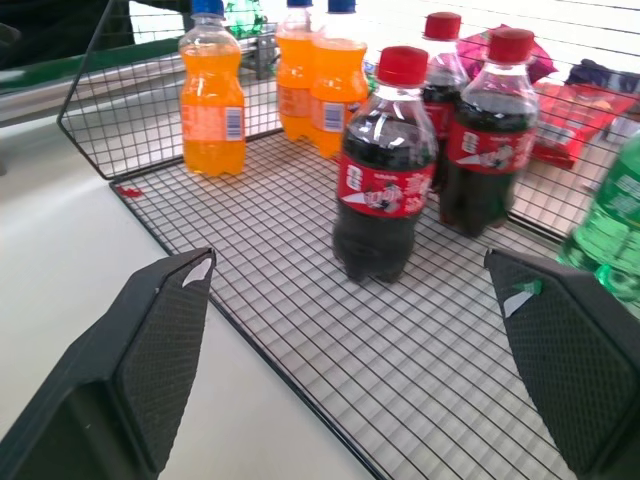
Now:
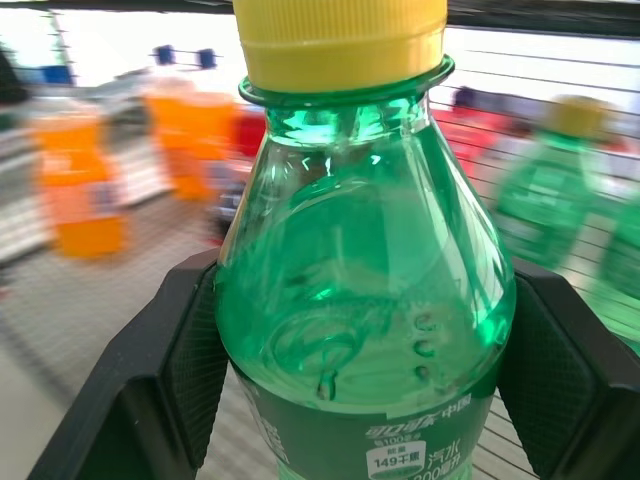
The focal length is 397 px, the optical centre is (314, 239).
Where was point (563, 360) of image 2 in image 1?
on the gripper
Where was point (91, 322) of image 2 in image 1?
[209, 228]
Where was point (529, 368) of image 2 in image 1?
on the gripper
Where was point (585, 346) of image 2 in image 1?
on the gripper
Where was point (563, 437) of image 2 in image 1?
on the gripper
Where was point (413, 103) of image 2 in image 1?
moved
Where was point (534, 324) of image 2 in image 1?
on the gripper
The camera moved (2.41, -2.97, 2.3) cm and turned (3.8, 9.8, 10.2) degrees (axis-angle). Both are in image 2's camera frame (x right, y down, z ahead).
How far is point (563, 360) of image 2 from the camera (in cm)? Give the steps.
Match in image 1: it moves with the camera, so can't triangulate
Depth ≈ 6.2 cm
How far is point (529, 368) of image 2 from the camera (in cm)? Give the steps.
Match in image 1: it moves with the camera, so can't triangulate
Depth ≈ 7.1 cm
